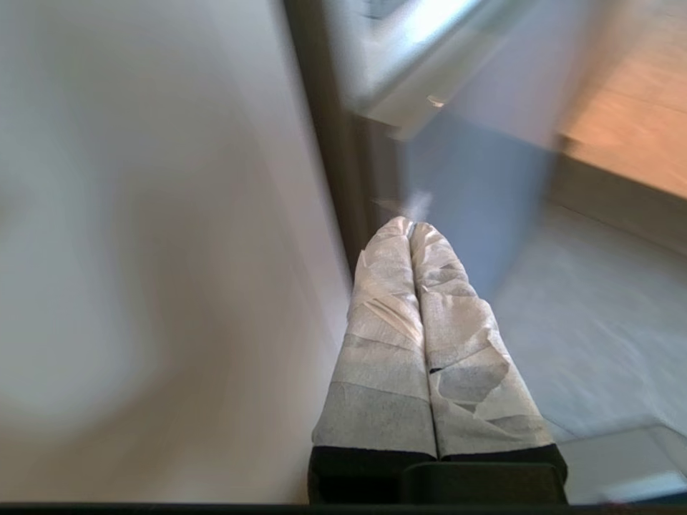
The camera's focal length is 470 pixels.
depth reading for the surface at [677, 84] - 1.560 m
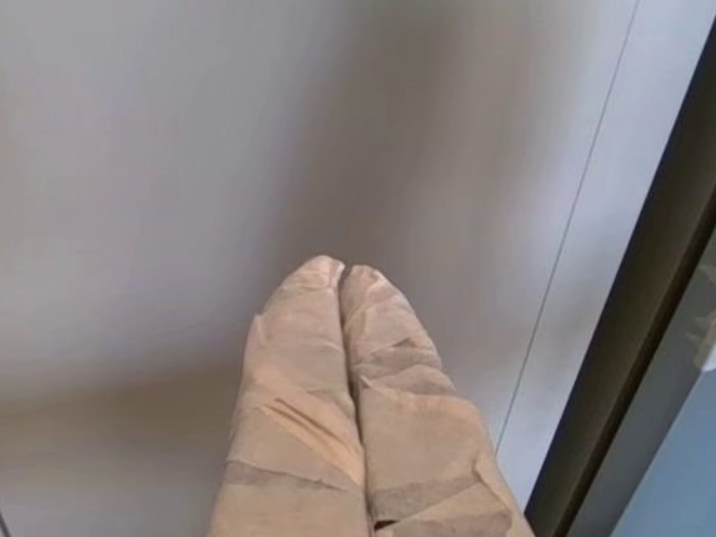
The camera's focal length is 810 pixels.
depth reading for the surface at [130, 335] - 0.521 m
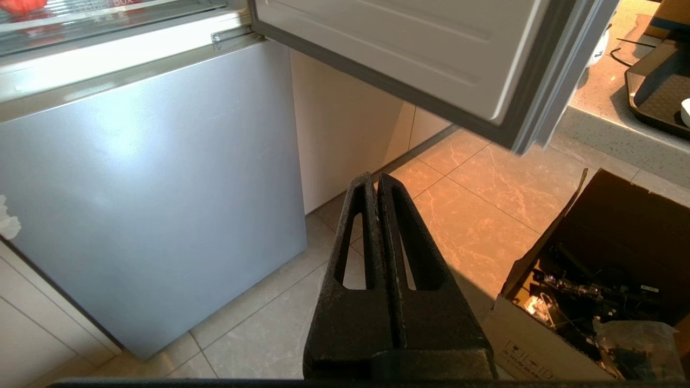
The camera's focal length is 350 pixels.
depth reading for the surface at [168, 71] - 0.634 m
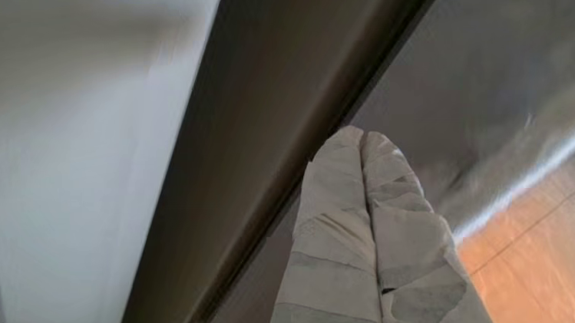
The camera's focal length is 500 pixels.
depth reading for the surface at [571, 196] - 2.014 m
